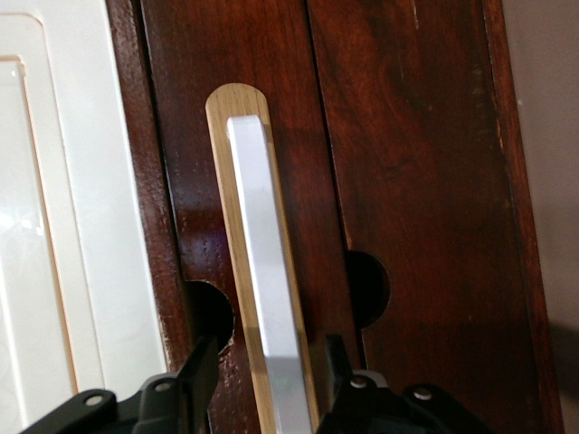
the surface at x=564, y=276 z-depth ... 18cm
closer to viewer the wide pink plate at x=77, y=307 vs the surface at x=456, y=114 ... Not found
the surface at x=384, y=145 to the surface at x=39, y=183 dist ... 16cm
